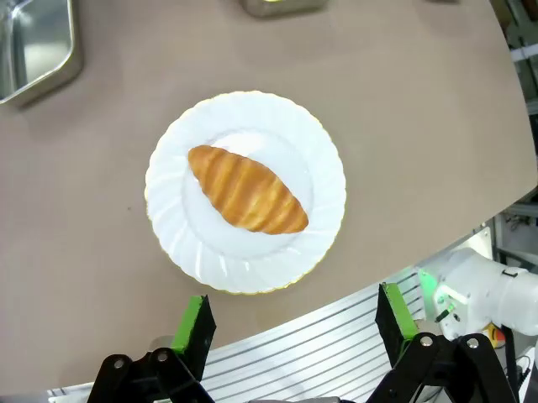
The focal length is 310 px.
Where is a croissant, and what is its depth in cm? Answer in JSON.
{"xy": [241, 188], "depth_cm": 30.8}
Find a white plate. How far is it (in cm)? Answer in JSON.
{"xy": [261, 126], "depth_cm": 34.1}
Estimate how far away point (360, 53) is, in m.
0.372
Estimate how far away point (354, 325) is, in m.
0.547
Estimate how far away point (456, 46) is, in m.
0.408
